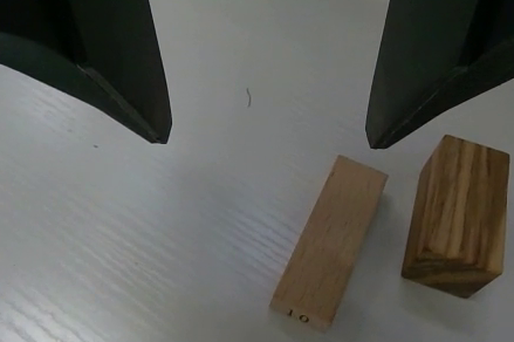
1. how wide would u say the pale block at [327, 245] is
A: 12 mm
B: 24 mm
B
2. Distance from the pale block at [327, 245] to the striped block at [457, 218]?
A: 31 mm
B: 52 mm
B
